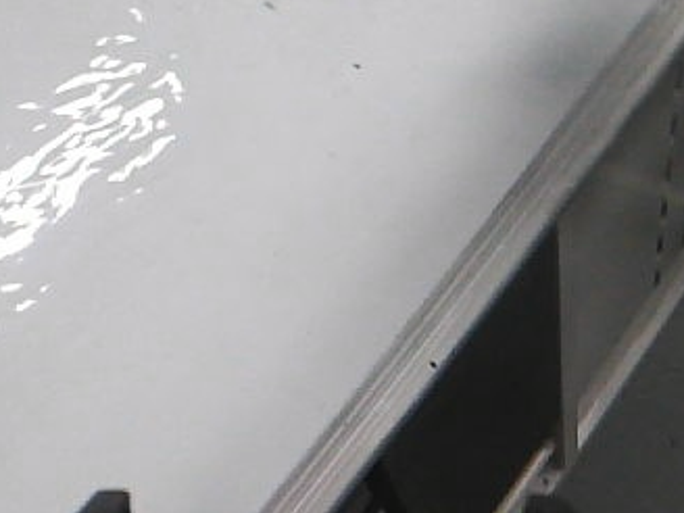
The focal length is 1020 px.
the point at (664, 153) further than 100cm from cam no
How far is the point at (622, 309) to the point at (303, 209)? 43.7cm
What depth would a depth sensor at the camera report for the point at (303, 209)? 31.5cm
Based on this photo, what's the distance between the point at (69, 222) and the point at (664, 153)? 42.7cm
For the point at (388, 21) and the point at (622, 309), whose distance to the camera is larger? the point at (622, 309)
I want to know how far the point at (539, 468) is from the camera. 70.8cm
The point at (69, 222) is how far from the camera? 28.1cm
